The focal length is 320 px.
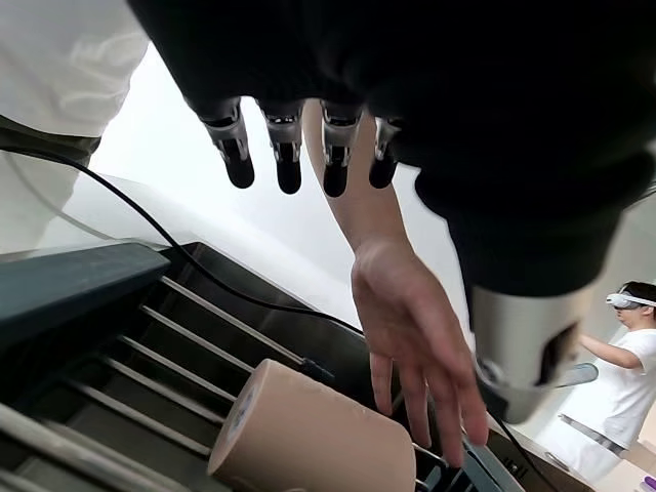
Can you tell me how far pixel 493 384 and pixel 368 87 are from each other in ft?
0.428

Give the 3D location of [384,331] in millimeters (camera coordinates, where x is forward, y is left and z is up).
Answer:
(286, -46, -60)

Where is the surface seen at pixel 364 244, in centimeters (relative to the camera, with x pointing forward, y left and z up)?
(31.3, -3.0, 2.0)

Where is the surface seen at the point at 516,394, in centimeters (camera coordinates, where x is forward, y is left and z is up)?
(14.2, -8.0, -5.7)

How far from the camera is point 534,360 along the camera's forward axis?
0.123 m

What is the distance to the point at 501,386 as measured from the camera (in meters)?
0.141

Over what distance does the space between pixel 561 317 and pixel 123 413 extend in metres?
0.265

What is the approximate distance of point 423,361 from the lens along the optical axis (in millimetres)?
269

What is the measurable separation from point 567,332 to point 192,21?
14.2 cm

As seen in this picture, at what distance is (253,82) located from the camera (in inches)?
3.01

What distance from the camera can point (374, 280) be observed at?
0.893 feet

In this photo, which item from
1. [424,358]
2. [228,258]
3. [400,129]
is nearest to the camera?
[400,129]

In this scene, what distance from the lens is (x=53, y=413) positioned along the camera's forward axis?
0.187 meters

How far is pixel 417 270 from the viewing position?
0.836 ft

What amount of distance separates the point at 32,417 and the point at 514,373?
212mm

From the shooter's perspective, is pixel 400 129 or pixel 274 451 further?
pixel 274 451

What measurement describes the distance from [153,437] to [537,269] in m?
0.279

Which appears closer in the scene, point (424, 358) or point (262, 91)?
point (262, 91)

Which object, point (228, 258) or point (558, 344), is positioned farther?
point (228, 258)

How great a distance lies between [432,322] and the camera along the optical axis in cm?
23.2

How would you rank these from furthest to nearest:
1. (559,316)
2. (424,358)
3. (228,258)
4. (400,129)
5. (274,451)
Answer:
(228,258)
(424,358)
(274,451)
(559,316)
(400,129)

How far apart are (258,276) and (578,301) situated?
0.383m

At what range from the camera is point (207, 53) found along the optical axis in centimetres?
6.9
